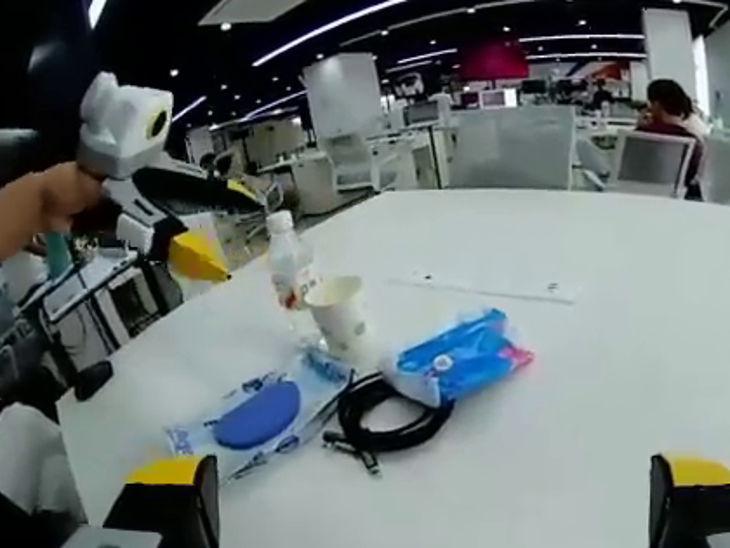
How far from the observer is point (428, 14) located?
4519 mm

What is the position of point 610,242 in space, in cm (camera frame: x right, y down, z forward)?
(44.7, -6.5, 56.7)

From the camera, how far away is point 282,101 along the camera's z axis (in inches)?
227.68

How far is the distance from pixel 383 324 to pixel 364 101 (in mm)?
5435

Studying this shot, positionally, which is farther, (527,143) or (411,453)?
(527,143)

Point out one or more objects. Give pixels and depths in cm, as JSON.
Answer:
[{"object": "cup", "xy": [338, 315], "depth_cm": 41.2}, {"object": "ruler", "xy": [491, 286], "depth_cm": 52.7}, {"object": "seated person", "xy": [670, 115], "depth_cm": 151.6}]

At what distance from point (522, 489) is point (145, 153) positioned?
399 millimetres

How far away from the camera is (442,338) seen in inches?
13.66

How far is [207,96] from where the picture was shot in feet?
17.956

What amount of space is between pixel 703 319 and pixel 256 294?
756 millimetres

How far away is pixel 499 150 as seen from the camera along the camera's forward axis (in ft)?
3.813

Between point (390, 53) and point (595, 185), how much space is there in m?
5.069

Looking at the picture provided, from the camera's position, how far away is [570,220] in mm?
713

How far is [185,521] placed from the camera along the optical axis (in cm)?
6.5

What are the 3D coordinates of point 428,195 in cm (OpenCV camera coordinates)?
(19.7, -24.9, 113.8)

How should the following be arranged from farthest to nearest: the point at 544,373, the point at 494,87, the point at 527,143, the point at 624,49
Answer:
1. the point at 624,49
2. the point at 494,87
3. the point at 527,143
4. the point at 544,373

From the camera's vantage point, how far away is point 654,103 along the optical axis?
1574 mm
